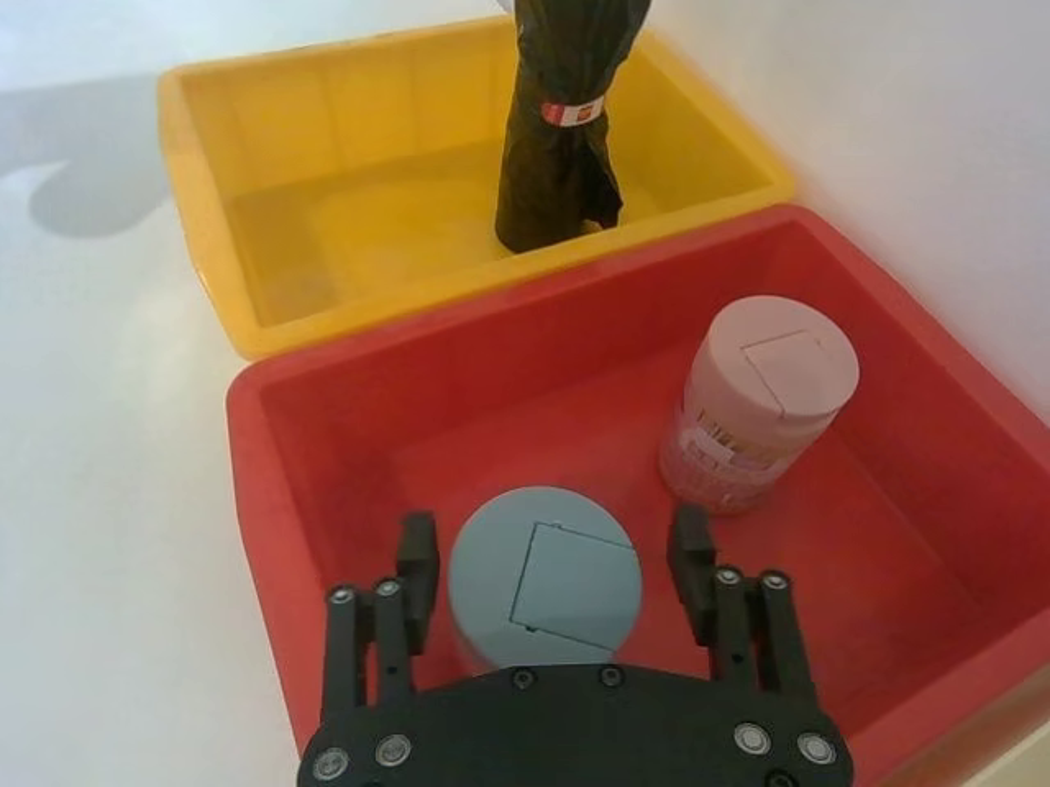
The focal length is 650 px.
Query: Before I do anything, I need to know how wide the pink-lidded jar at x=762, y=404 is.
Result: Edge to edge, the pink-lidded jar at x=762, y=404 spans 1.9 in.
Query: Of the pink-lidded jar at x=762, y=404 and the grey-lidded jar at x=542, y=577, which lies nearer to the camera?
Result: Of the pink-lidded jar at x=762, y=404 and the grey-lidded jar at x=542, y=577, the shallower in depth is the grey-lidded jar.
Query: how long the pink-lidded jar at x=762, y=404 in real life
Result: The real-world length of the pink-lidded jar at x=762, y=404 comes to approximately 3.4 in.
